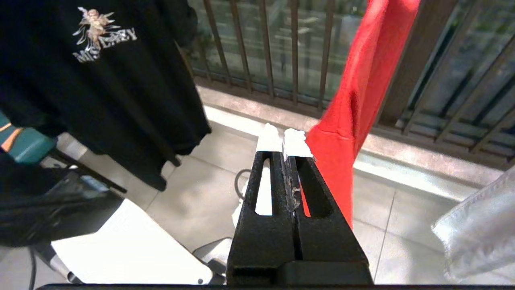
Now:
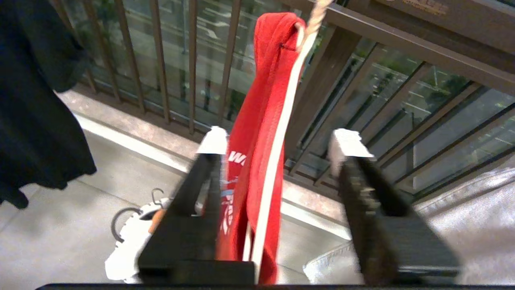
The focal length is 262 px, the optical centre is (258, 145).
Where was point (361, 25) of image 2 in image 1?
out of view
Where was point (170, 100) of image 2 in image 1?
[274, 75]
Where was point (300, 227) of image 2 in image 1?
[418, 198]
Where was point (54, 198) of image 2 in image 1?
[186, 173]
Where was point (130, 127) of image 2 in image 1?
[240, 107]
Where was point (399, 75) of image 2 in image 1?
out of view
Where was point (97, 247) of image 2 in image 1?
[221, 212]
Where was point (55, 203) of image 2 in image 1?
[187, 176]
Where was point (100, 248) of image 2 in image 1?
[223, 213]
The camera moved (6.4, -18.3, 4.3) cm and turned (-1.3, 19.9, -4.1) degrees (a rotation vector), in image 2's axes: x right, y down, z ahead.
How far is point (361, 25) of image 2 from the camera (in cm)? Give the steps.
In image 1: out of view, so can't triangulate
Estimated depth ≈ 63.7 cm
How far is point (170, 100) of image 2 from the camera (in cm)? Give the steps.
In image 1: (274, 75)
Lens distortion: small
Corrected for the turn = (274, 75) rotated by (1.3, -19.9, 4.1) degrees = (186, 64)
Disparity in y = 64 − 100 = -36 px
Pixels from centre = 64 − 145 = -81 px
Depth = (focal length × move down − pixels from centre × move ahead) ÷ disparity = (262 × (-18.3) − (-81) × 4.3) ÷ (-36) = (-4794.6 − (-348.3)) ÷ (-36) = -4446.3 ÷ (-36) = 123.5 cm
